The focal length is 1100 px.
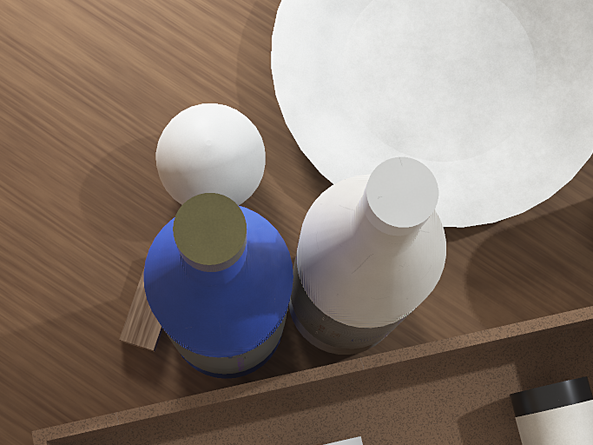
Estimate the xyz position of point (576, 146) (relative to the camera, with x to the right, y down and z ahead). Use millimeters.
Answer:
(193, -52, 753)

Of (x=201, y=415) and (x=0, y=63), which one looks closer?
(x=201, y=415)

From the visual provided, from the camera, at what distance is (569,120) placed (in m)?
0.763

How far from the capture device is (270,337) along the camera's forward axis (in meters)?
0.594

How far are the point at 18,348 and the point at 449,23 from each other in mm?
376

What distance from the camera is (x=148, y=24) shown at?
0.783 m

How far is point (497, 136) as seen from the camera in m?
0.770

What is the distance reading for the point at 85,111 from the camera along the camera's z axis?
2.516 feet

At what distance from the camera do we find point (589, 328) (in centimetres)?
74.5

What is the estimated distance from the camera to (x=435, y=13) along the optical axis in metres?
0.788

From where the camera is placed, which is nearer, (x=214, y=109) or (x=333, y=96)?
(x=214, y=109)

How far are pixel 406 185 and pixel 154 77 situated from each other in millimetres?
364

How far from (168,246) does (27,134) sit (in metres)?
0.274

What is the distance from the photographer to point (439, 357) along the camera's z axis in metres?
0.717

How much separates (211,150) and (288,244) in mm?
99

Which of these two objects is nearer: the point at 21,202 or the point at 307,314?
the point at 307,314

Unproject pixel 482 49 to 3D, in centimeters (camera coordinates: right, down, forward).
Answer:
(13.3, -12.3, 78.4)
